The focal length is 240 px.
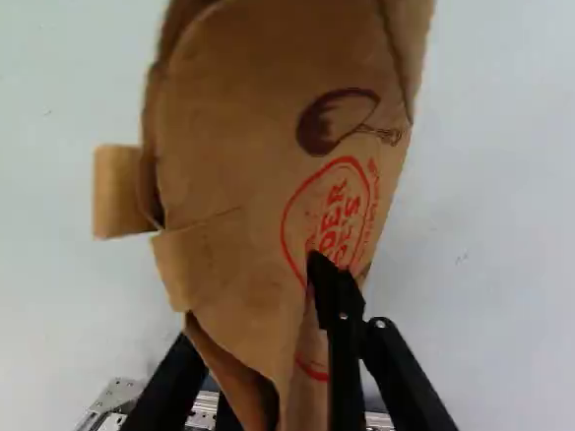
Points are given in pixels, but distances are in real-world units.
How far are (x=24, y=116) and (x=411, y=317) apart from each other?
727mm

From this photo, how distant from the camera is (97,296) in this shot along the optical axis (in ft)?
1.425

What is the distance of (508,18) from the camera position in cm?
30.1

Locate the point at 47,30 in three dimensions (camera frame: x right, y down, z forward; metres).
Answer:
(-0.371, -0.287, 0.352)

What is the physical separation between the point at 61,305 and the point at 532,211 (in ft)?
2.727

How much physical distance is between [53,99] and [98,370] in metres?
0.509

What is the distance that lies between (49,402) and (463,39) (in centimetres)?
102.8

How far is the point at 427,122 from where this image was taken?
333mm

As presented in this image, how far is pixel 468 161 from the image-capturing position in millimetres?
339

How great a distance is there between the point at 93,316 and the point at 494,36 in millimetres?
793

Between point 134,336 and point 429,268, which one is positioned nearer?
point 429,268

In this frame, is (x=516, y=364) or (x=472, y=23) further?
(x=516, y=364)

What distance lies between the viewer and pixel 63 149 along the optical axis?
38.6 cm

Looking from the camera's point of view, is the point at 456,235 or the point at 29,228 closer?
the point at 456,235

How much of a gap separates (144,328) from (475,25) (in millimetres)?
712

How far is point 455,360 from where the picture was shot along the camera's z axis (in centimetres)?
40.2

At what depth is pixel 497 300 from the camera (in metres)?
0.376

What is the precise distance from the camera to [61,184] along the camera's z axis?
1.307 ft

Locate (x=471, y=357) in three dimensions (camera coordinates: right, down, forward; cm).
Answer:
(32.2, 25.0, 40.0)

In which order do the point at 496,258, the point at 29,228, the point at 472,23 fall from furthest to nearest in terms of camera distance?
the point at 29,228
the point at 496,258
the point at 472,23

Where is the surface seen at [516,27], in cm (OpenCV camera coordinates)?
(30.7, -25.3, 30.2)

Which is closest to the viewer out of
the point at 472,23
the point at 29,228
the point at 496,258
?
the point at 472,23

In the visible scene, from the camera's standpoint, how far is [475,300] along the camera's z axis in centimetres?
37.9
